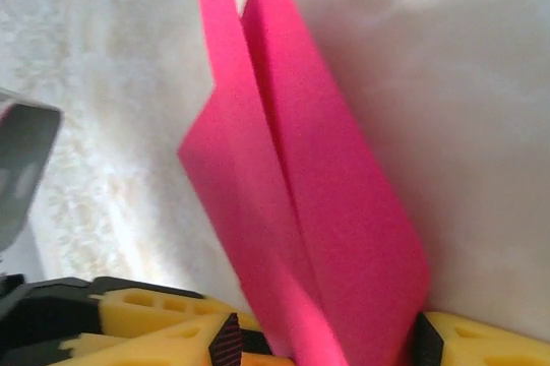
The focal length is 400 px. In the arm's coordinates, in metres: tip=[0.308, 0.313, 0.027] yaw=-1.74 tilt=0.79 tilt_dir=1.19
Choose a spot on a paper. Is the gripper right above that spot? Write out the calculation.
Paper: pixel (312, 226)
Where the gripper would land: (343, 321)
Offset right in the image ≈ -0.008 m
Offset up in the image ≈ 0.024 m
Image right, in the arm's axes = (cos(yaw), sin(yaw)) = (cos(-1.74), sin(-1.74)) = (-0.168, -0.986)
Image up, in the arm's axes = (-sin(yaw), cos(yaw)) = (0.986, -0.168)
Move = offset right × image right + offset up × image up = -0.008 × (-0.168, -0.986) + 0.024 × (0.986, -0.168) = (0.025, 0.004) m
New position = tip + move = (0.308, 0.313) + (0.025, 0.004) = (0.333, 0.317) m
Length of the move = √(0.025² + 0.004²) = 0.025 m
Lined up (within 0.02 m)? 0.025 ≥ 0.02, so no
